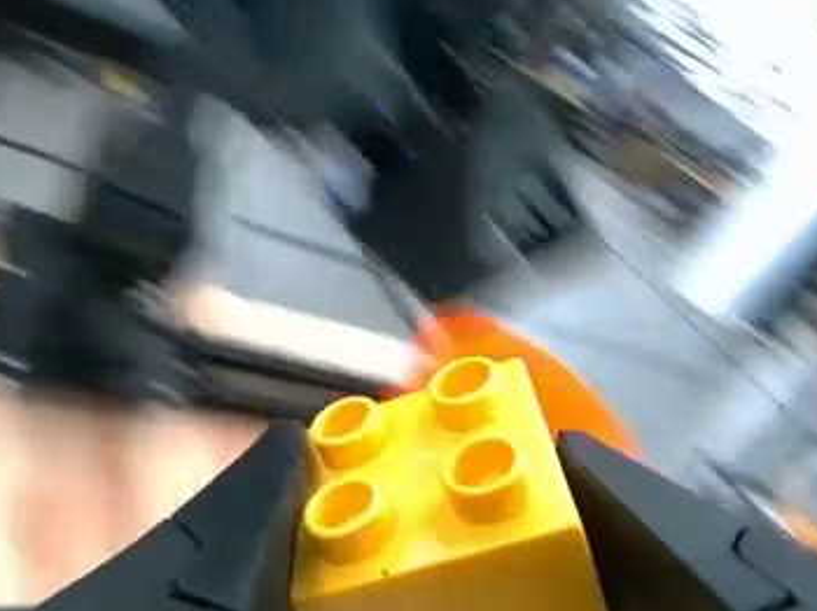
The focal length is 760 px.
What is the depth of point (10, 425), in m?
0.46
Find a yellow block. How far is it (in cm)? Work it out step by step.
Pixel: (442, 591)
Edge pixels: (295, 571), (568, 490)
Apparent span = √((568 - 295)² + (571 - 490)²) = 285 px
True span ≈ 3.0 cm
Depth = focal length × true span / apparent span = 760 × 3.0 / 285 = 8.0 cm
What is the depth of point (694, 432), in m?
3.85
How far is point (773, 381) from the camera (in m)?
3.72
